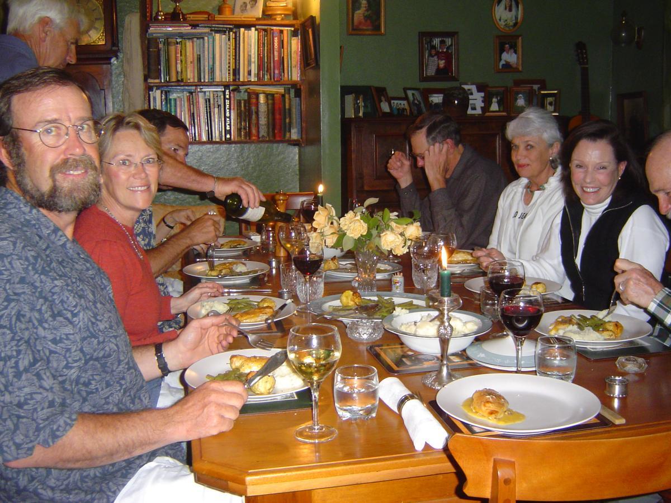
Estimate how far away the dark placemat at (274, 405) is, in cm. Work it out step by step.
Opposite edges: (241, 413), (311, 397)
Physical span ≈ 14.4 cm
Span in pixels = √((311 - 241)² + (413 - 397)²) = 72 px
Focal length ≈ 590 px
Distance = focal length × physical span / span in pixels = 590 × 14.4 / 72 = 118.0 cm
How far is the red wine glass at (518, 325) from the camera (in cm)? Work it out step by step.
Opposite edges: (501, 293), (520, 371)
Physical span ≈ 17.8 cm
Span in pixels = √((520 - 501)² + (371 - 293)²) = 80 px
Distance = focal length × physical span / span in pixels = 590 × 17.8 / 80 = 131.3 cm
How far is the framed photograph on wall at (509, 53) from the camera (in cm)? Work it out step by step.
Opposite edges: (508, 35), (508, 72)
Physical span ≈ 34.8 cm
Span in pixels = 72 - 35 = 37 px
Distance = focal length × physical span / span in pixels = 590 × 34.8 / 37 = 554.9 cm
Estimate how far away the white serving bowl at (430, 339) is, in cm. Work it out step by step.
Opposite edges: (383, 322), (491, 329)
Physical span ≈ 25.6 cm
Span in pixels = √((491 - 383)² + (329 - 322)²) = 108 px
Distance = focal length × physical span / span in pixels = 590 × 25.6 / 108 = 139.9 cm
